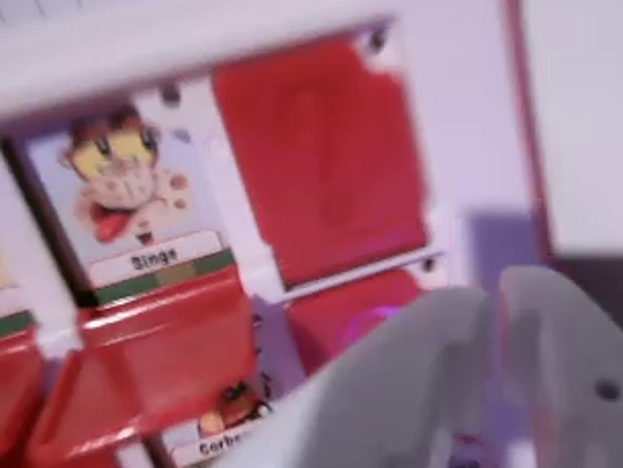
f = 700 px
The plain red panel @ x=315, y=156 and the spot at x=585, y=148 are twelve centimetres apart.
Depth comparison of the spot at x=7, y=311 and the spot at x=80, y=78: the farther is the spot at x=7, y=311.
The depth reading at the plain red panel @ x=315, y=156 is eleven centimetres.
